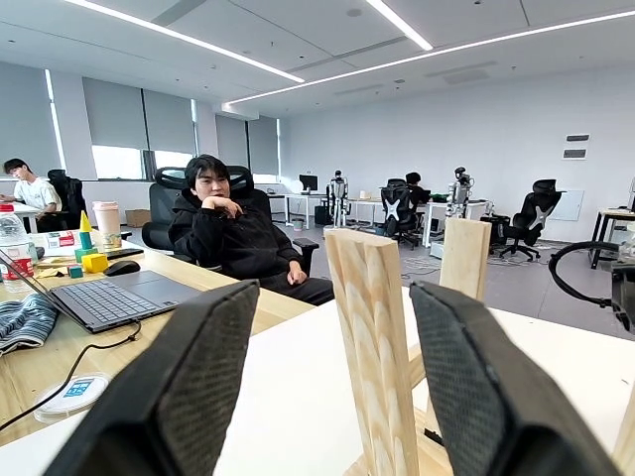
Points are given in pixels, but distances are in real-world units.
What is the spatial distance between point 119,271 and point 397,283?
989 millimetres

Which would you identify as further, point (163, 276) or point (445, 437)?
point (163, 276)

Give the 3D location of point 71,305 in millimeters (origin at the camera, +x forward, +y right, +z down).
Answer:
(656, -558, 95)

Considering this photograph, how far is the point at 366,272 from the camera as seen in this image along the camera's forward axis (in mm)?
149

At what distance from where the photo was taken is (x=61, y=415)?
36.9cm

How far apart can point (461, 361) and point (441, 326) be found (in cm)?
1.1

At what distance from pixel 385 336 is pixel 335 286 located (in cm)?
3.8

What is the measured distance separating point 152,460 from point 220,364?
0.90 inches

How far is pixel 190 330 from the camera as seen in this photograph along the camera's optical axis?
65 millimetres

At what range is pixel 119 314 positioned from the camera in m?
0.628

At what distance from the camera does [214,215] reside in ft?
4.036

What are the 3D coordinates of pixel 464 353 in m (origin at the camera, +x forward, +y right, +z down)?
(0.064, 0.029, 0.019)

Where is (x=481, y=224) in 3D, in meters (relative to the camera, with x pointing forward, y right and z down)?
(0.223, 0.114, -0.028)

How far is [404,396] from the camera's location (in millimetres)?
176

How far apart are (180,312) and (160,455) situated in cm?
2.9

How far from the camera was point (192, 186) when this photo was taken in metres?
1.405

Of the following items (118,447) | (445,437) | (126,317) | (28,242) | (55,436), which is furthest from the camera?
(28,242)

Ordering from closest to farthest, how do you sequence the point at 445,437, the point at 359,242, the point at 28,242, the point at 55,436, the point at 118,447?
1. the point at 118,447
2. the point at 445,437
3. the point at 359,242
4. the point at 55,436
5. the point at 28,242

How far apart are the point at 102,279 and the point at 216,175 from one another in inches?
27.70

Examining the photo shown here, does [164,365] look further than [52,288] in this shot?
No

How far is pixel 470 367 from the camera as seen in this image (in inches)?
2.43

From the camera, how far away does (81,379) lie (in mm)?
434

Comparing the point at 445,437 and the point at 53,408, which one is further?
the point at 53,408
